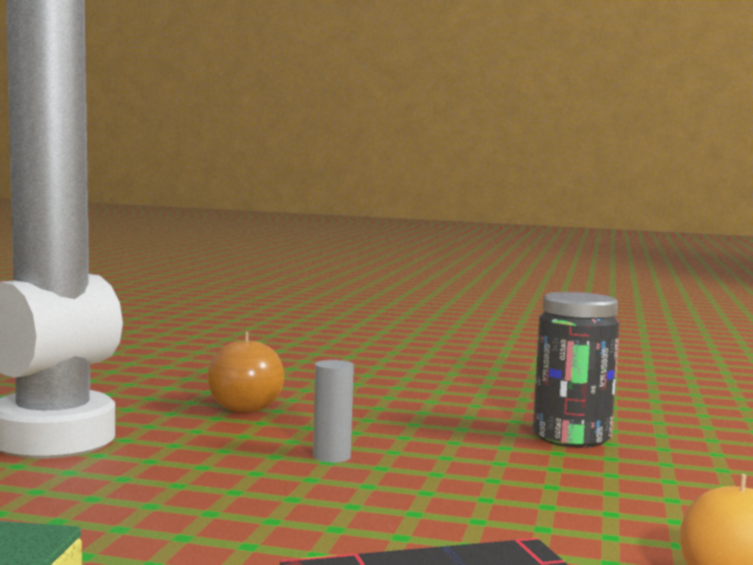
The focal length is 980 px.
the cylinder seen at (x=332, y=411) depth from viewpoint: 80.7 cm.
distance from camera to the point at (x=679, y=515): 71.8 cm.
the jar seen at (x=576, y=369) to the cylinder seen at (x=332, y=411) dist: 22.0 cm.
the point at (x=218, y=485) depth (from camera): 74.8 cm.
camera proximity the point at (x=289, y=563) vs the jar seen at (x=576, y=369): The point at (x=289, y=563).
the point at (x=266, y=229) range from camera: 309.7 cm.
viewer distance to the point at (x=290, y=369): 114.7 cm.
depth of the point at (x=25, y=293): 78.1 cm.
